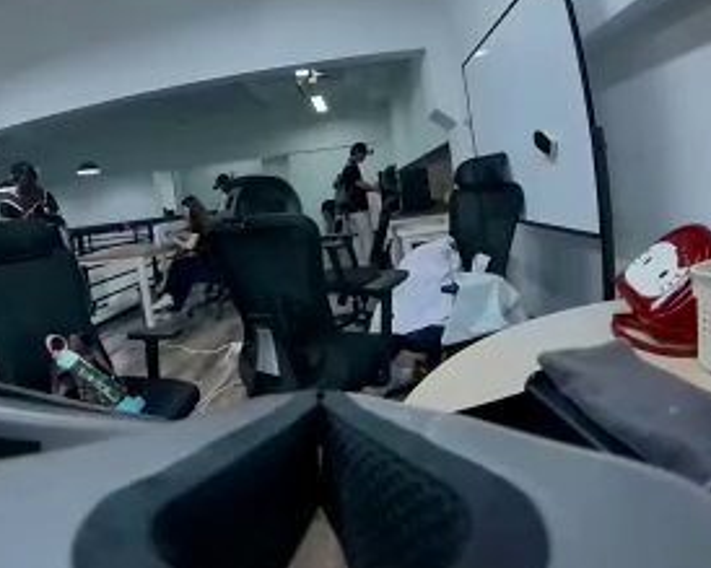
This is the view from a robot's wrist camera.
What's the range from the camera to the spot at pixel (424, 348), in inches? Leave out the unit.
62.1
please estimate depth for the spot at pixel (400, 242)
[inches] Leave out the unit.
98.1
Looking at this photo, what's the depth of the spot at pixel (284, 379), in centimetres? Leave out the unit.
125.2
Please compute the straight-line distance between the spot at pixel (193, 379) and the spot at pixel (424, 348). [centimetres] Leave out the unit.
150.8
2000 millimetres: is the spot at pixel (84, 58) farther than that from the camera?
Yes
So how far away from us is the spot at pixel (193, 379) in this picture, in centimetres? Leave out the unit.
232.4
